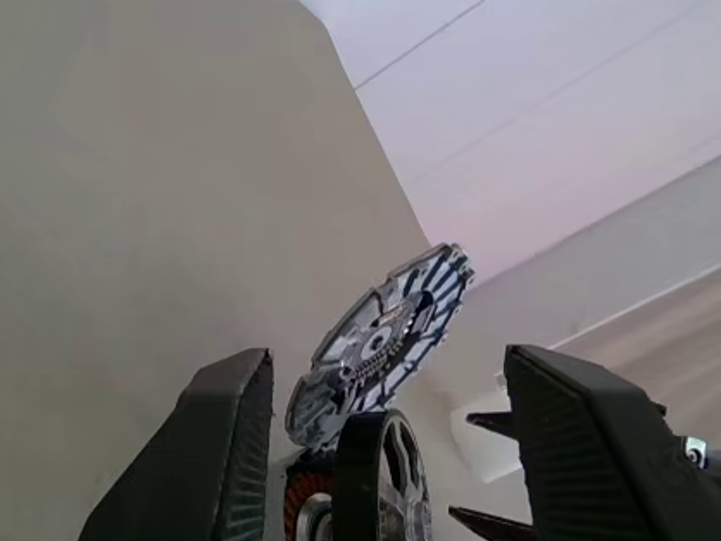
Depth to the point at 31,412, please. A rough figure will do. Roughly 18 centimeters.
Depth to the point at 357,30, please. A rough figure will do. Roughly 86 centimeters.
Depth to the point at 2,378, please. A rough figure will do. Roughly 18 centimeters.
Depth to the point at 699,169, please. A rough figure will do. Roughly 115 centimeters.
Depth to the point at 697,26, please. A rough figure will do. Roughly 97 centimeters.
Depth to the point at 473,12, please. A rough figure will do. Roughly 89 centimeters.
